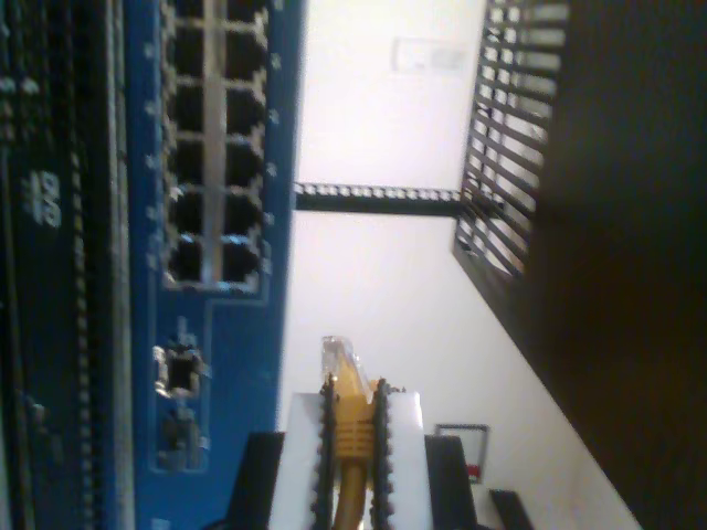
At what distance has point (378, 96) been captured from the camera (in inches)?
123.36

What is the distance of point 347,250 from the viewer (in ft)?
8.965

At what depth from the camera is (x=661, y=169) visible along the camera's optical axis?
28.2 cm

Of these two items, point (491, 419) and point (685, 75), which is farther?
point (491, 419)

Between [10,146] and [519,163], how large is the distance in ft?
1.171

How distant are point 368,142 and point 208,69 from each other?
9.812ft

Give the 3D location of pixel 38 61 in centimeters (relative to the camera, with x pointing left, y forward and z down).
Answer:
(7.5, 15.8, -4.7)

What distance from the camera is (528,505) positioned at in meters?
4.893

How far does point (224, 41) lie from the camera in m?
0.170

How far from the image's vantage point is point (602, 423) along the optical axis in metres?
0.321

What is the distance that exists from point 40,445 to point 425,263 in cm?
301.5

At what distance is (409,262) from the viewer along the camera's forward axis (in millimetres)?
3173

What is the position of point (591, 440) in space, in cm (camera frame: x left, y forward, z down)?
(-11.2, 33.1, 8.7)

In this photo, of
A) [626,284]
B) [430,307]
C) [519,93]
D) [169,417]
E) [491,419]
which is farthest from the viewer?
[491,419]

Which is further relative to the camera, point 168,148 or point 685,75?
point 685,75

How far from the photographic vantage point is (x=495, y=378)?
4.299m

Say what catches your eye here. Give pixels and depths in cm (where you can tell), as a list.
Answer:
- clear plug [336, 357]
- blue switch [215, 220]: 18.5 cm
- cable [351, 414]

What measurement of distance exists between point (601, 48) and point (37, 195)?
0.285 metres
